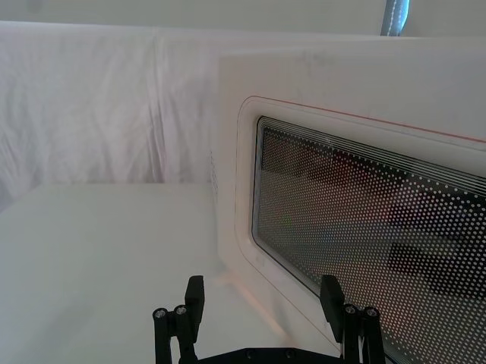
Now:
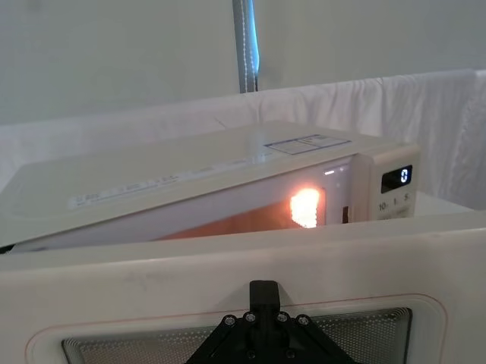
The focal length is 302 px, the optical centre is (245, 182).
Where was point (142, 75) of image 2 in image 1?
[293, 16]
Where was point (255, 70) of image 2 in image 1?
[400, 26]
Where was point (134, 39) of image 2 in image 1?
out of view
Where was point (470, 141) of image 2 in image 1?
out of view
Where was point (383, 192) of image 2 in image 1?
out of view
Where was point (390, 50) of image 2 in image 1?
out of view
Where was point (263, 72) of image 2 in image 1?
[407, 28]
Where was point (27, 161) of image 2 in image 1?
[206, 58]
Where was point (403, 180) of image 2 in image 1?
out of view
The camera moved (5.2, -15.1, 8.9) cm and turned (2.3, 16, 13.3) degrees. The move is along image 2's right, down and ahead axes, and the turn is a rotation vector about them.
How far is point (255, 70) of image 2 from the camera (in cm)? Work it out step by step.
Match in image 1: (400, 26)
Lens distortion: small
Without the rotation = (400, 26) rotated by (-2.3, -16, -13.3) degrees = (270, 33)
Shift in y = 33 - 70 = -37 px
Pixels from centre = 33 - 182 = -149 px
Depth = (focal length · move down - pixels from centre · move ahead) / shift = (302 · (-15.1) - (-149) · 8.9) / (-37) = (-4560.2 - (-1326.1)) / (-37) = -3234.1 / (-37) = 87.4 cm
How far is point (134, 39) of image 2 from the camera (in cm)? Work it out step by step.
Match in image 1: out of view, so can't triangulate
Estimated depth ≈ 72.2 cm
